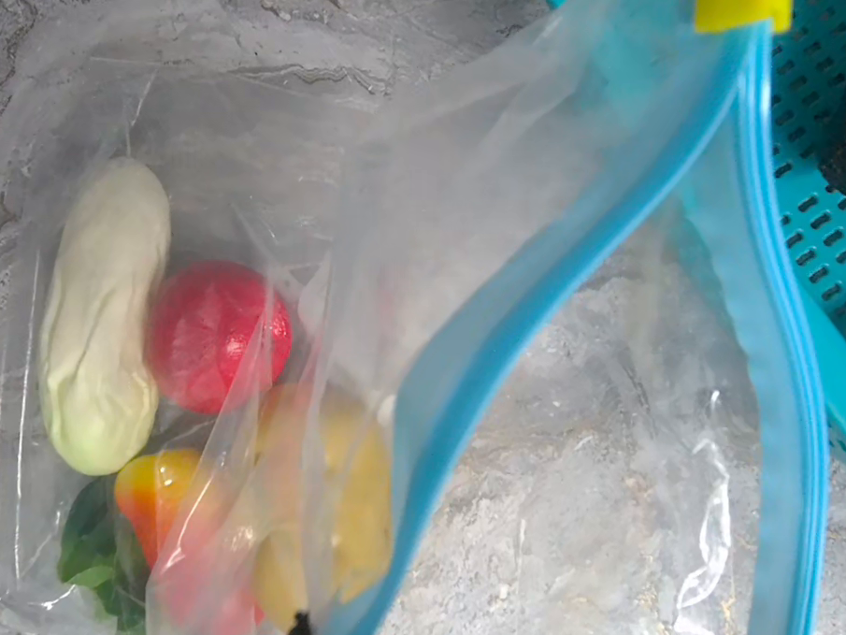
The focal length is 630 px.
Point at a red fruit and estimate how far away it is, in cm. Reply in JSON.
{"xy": [222, 324], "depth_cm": 25.9}
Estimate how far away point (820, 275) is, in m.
0.29
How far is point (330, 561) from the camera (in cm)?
8.9
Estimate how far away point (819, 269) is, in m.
0.29
